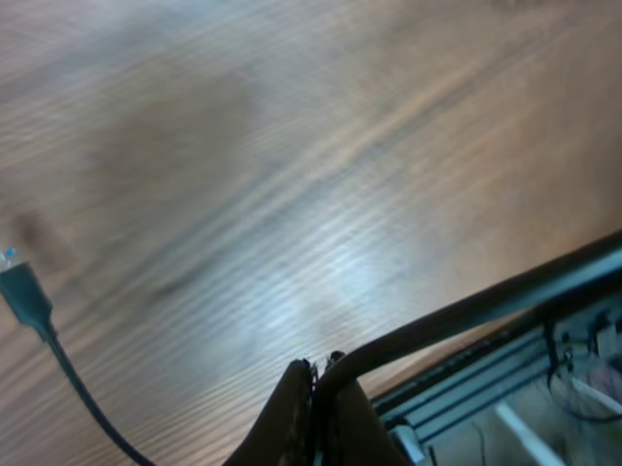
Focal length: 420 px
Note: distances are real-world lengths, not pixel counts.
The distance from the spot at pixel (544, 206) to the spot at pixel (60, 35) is 30.9 centimetres.
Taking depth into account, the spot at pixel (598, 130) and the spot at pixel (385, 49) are 17.0 centimetres apart.
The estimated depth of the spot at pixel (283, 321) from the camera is 28.1 centimetres.
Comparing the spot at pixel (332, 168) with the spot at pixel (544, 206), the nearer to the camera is the spot at pixel (332, 168).
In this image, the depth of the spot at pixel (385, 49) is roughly 22.9 centimetres.
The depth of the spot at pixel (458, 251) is 29.5 centimetres.
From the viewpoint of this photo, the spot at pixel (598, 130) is 28.3 centimetres away.
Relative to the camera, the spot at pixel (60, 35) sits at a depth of 19.2 centimetres.
